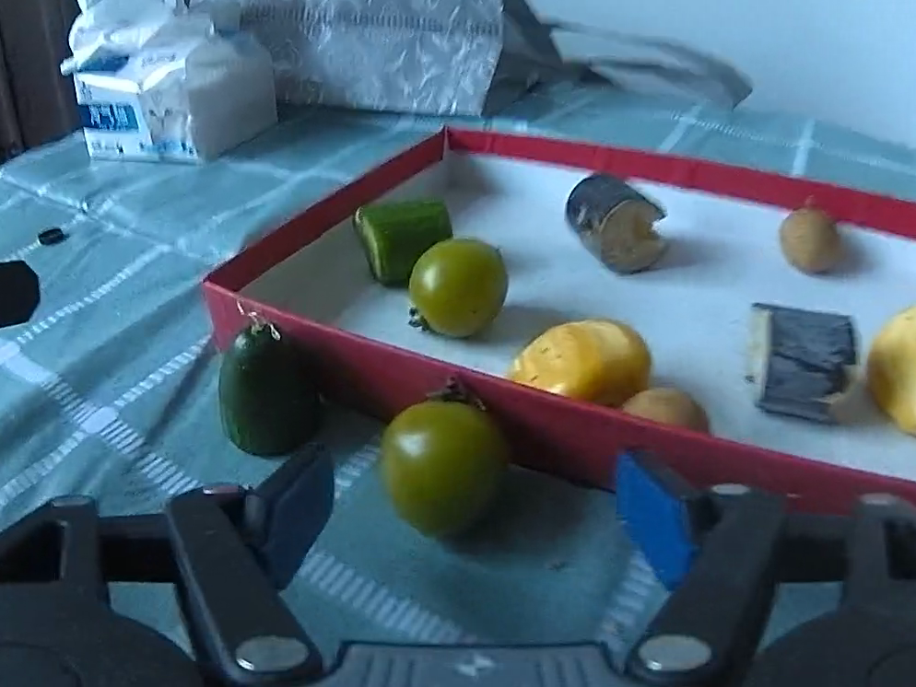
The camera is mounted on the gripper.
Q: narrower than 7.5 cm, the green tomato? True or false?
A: True.
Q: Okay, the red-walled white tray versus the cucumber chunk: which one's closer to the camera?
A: The red-walled white tray.
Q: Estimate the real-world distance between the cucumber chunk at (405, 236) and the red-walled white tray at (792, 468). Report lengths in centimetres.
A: 17.5 cm.
